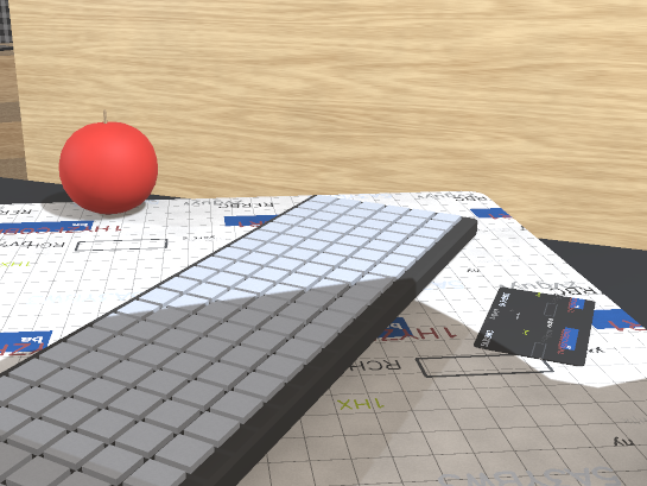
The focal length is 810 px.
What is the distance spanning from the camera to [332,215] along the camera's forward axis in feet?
1.894

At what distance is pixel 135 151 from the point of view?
1.965 ft

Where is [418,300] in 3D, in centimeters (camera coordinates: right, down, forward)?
(5.5, 3.4, 48.3)

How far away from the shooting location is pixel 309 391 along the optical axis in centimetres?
35.8

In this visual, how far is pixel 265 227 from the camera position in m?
0.550

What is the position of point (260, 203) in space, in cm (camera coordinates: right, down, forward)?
(-5.1, -3.2, 65.9)

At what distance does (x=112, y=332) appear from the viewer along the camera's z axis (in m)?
0.397

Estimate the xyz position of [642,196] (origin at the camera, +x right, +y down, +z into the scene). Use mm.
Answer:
(334, -49, 887)

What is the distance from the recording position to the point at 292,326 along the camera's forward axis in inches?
16.00

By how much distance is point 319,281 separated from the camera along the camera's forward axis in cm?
47.1

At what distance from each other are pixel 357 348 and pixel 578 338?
0.121m

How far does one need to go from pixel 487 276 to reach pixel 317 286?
12.5 cm

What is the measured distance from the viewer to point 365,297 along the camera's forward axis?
17.41 inches

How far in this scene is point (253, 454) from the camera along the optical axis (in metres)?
0.317

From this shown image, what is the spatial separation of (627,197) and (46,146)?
2.433ft
